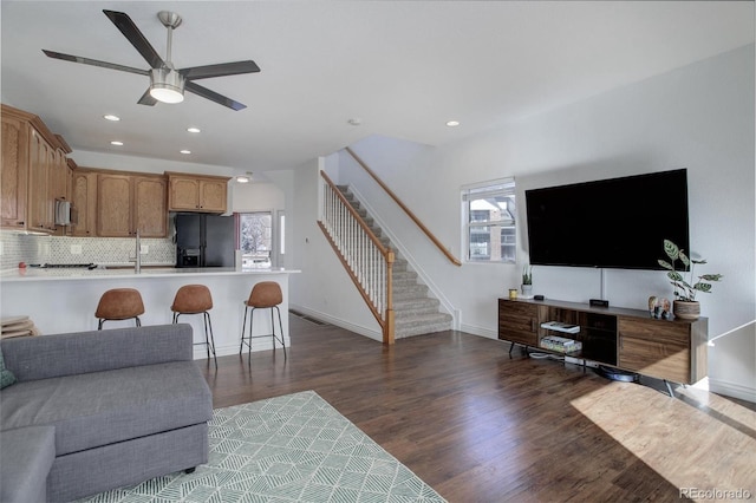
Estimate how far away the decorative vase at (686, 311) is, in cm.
302.3
